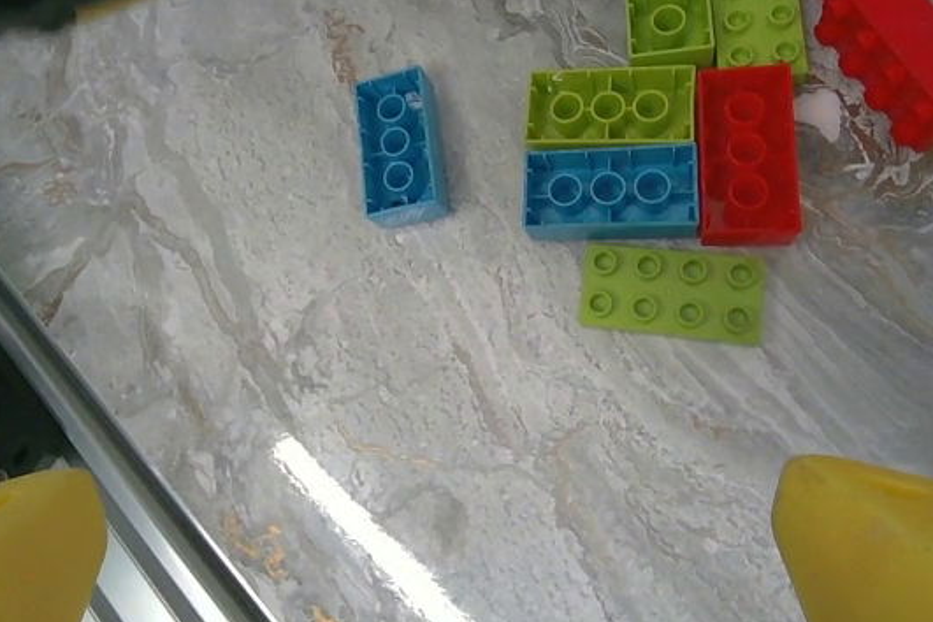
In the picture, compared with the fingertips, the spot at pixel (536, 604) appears lower.
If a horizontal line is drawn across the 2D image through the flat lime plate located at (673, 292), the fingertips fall below it.
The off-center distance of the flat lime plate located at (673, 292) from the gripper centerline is 0.09 m right.
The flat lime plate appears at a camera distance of 0.25 m.
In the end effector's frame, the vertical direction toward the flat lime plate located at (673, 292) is down.
